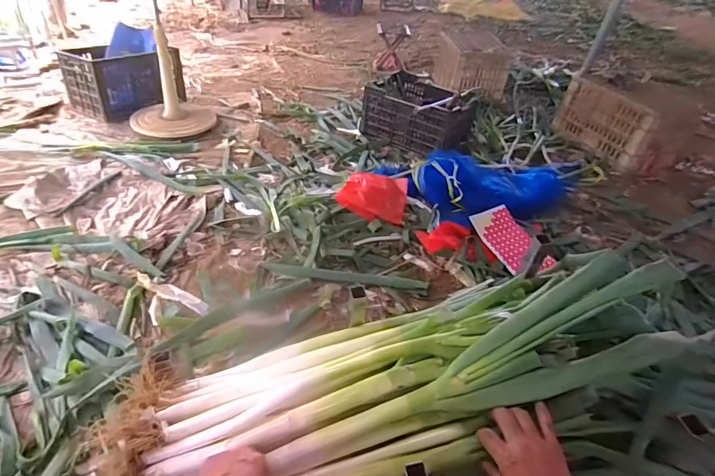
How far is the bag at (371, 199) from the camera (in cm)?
158.5
